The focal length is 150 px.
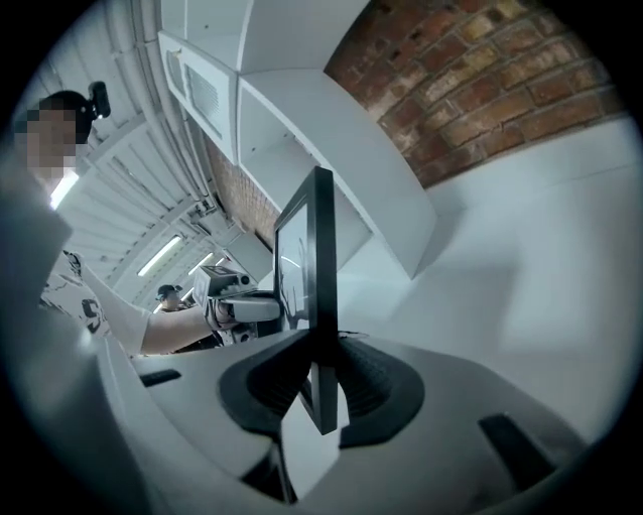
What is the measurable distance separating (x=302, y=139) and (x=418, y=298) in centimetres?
31.5

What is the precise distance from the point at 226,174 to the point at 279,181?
1677mm

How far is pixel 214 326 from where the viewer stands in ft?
0.669

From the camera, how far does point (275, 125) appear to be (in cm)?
34.5

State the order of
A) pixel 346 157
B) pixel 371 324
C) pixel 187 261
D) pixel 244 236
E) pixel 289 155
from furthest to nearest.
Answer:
pixel 187 261
pixel 244 236
pixel 289 155
pixel 371 324
pixel 346 157

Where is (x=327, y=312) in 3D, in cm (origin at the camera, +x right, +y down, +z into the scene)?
(0.4, 4.0, 10.5)

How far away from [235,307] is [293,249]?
0.134 m

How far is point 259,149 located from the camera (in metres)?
0.400

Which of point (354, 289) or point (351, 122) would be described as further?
point (354, 289)

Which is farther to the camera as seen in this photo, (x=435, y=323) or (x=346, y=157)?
(x=346, y=157)

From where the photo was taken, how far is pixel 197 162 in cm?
145.5

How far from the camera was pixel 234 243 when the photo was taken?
2.325 meters

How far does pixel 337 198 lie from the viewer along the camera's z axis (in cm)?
52.7

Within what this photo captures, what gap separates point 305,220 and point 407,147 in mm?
441

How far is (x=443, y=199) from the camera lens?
0.997 ft

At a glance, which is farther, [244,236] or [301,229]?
[244,236]

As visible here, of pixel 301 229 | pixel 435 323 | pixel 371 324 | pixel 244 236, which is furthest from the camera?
pixel 244 236

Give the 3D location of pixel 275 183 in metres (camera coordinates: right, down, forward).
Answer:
(-0.144, -0.231, 0.438)

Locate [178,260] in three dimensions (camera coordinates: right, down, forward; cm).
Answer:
(-355.9, 9.6, 296.9)

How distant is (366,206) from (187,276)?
4.473 metres

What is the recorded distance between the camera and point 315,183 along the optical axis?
0.108 meters

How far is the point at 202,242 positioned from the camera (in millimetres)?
3272

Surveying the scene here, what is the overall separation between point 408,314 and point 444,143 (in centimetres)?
42.2
